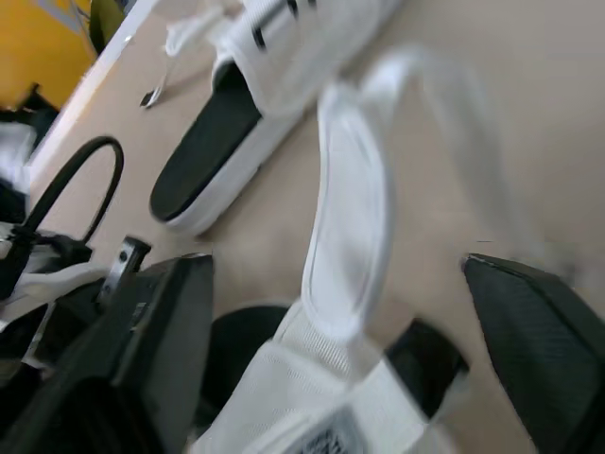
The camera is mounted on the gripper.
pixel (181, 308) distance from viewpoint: 70 millimeters.
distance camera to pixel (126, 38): 592 millimeters.
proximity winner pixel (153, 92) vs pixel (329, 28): Pixel (329, 28).
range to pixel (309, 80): 240 millimeters.
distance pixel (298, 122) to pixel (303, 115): 6 millimeters.
